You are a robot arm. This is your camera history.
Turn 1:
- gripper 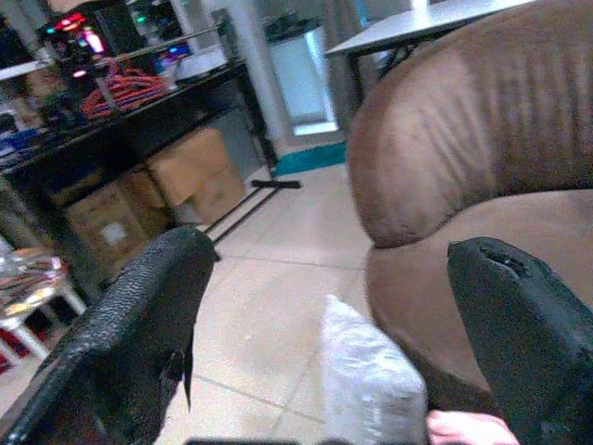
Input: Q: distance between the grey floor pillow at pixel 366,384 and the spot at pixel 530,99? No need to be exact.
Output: about 661 mm
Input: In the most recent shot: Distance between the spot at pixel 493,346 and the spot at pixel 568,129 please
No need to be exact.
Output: about 875 mm
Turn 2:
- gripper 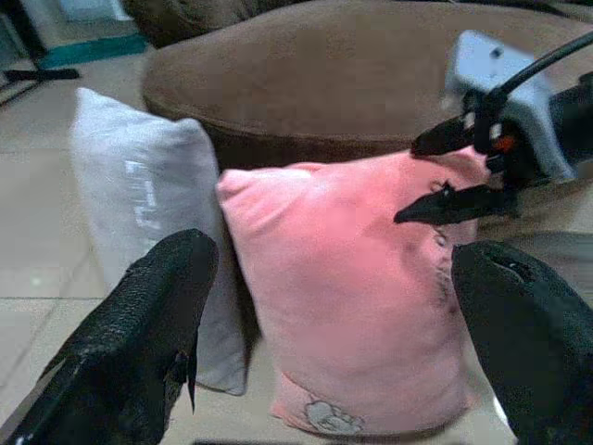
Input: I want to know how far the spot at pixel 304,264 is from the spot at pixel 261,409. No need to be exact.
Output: about 307 mm
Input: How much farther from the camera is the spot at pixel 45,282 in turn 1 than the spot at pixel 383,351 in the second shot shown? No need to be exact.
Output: 948 mm
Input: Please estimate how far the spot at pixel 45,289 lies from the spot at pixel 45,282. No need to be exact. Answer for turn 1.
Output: about 25 mm
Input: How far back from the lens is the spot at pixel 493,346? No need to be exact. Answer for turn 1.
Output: about 82 mm
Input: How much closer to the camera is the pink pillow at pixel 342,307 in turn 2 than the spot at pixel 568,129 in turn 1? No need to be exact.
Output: 389 mm
